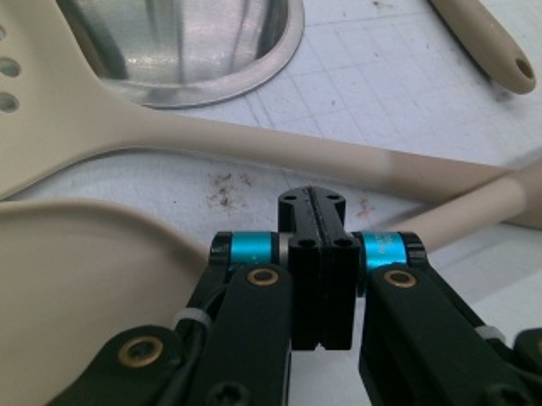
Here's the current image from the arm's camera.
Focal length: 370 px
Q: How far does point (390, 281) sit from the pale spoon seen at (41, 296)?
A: 8.5 cm.
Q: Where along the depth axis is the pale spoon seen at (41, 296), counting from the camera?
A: 9.3 cm.
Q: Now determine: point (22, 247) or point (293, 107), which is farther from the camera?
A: Point (293, 107).
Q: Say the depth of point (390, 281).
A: 7.0 cm.
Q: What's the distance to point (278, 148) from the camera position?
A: 13.8 cm.
